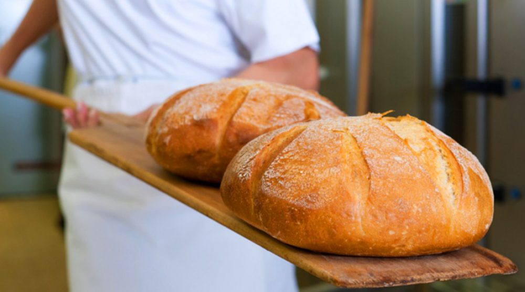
the wooden peel blade at pixel 308,261 depth value (mm):
908
length estimate for the elongated loaf of bread at pixel 361,187 (mm):
294
the elongated loaf of bread at pixel 361,187 distance from lens (mm):
929
